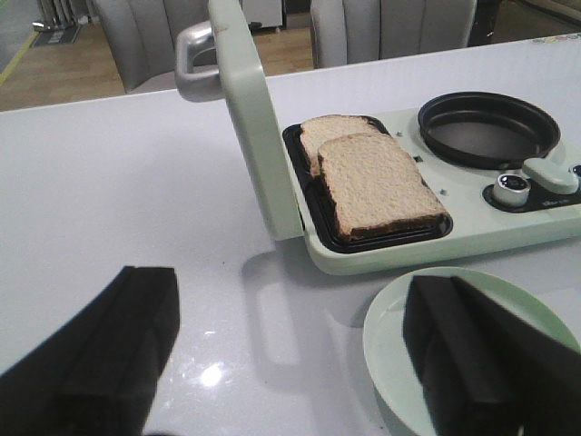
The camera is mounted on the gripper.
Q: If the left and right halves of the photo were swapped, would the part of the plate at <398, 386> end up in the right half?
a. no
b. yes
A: a
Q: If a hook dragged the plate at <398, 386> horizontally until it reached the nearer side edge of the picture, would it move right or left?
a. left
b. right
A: b
